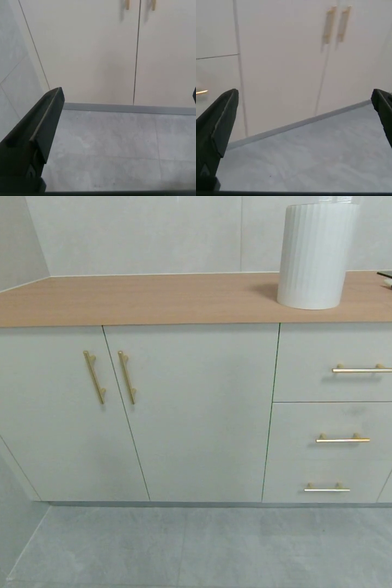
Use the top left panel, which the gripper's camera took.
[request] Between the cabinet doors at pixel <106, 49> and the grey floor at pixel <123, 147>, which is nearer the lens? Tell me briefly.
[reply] Should be the cabinet doors.
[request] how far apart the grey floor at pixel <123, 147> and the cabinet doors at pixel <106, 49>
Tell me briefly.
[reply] Estimated: 0.449 m.
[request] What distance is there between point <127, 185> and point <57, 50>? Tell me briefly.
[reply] Just about 0.600 m.
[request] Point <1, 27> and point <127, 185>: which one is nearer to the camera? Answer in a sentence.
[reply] Point <1, 27> is the nearer one.
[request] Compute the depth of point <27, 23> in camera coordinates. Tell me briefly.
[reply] 0.649 m or so.
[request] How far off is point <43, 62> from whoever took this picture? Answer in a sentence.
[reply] The camera is 0.760 m from point <43, 62>.
